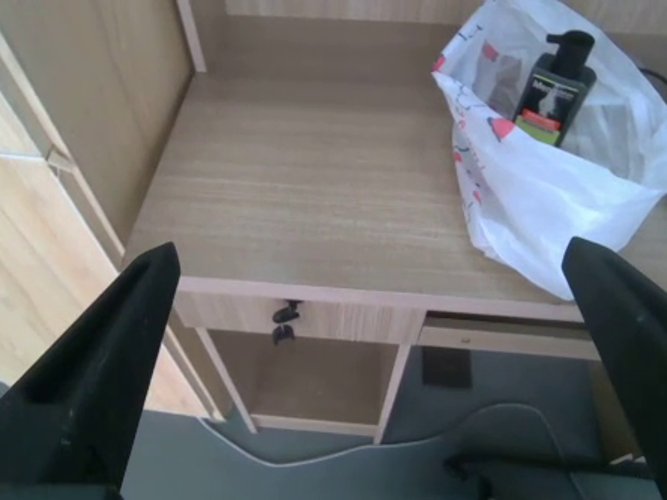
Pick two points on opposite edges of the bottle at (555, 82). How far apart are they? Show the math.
Physical size ≈ 5.8 cm
Edge pixels: (532, 72), (585, 97)
Apparent size = √((585 - 532)² + (97 - 72)²) = 59 px
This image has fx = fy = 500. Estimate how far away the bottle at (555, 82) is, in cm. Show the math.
Depth = focal length × physical size / apparent size = 500 × 5.8 / 59 = 49.2 cm
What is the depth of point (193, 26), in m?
0.605
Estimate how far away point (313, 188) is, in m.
0.543
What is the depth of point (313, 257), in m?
0.493
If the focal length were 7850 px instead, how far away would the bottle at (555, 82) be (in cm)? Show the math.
Depth = focal length × physical size / apparent size = 7850 × 5.8 / 59 = 771.7 cm
